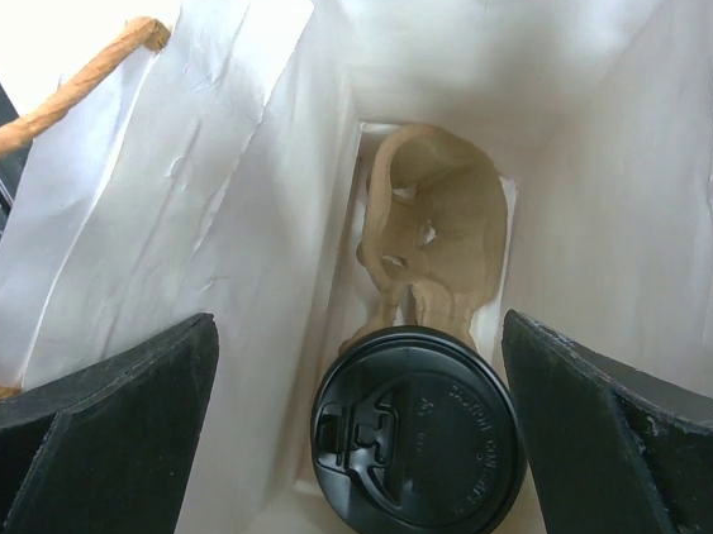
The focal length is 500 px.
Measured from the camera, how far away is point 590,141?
0.199 metres

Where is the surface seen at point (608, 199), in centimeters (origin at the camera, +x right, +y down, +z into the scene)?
(9.2, -2.5, 18.0)

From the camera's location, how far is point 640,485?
0.075 meters

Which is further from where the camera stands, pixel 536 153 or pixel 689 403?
pixel 536 153

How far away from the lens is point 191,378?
12.8 cm

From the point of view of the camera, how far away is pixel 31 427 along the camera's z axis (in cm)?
6.8

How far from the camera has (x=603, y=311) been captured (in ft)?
0.567

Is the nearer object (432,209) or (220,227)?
(220,227)

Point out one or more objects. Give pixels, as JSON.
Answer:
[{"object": "takeout coffee", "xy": [418, 438]}]

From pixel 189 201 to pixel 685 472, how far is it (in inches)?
4.53

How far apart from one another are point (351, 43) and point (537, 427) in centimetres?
16.2

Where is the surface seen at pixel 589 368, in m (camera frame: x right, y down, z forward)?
(0.046, 0.020, 0.097)

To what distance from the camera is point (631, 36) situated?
17.5 cm

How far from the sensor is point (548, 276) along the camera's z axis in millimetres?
221

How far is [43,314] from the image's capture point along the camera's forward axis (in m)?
0.090

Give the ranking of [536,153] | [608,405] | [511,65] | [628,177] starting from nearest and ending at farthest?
[608,405] → [628,177] → [511,65] → [536,153]

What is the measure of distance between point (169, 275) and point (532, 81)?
0.169 metres

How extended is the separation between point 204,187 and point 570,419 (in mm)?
104
